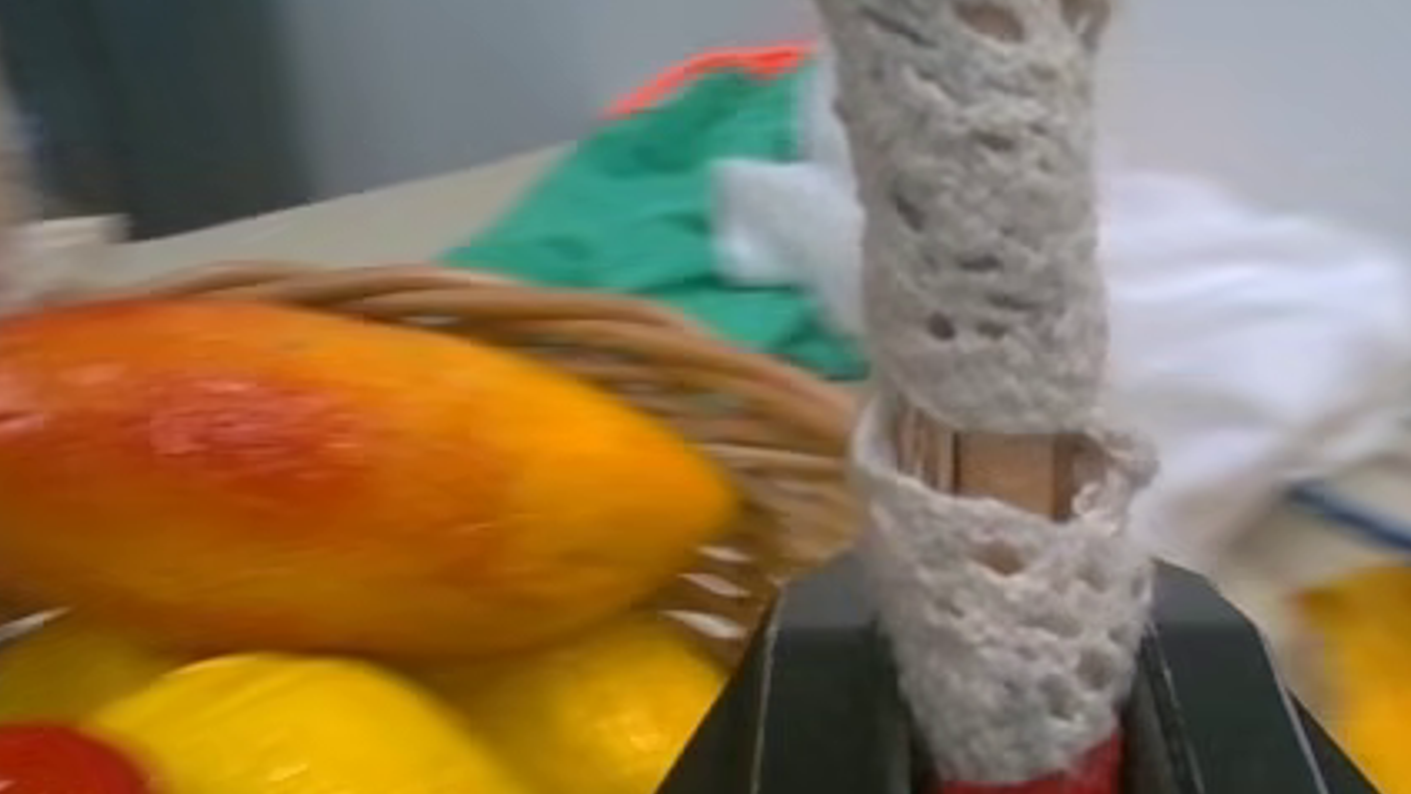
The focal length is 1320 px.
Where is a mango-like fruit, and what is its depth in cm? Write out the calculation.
Position in the image: (218, 478)
Edge pixels: (307, 649), (318, 316)
Size in the image = √((318 - 307)² + (649 - 316)²) = 333 px
True size ≈ 4.7 cm
Distance from the camera = focal length · true size / size in the image = 1320 · 4.7 / 333 = 18.6 cm
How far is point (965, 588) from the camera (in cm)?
6.6
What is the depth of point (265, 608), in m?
0.18
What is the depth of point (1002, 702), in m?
0.07
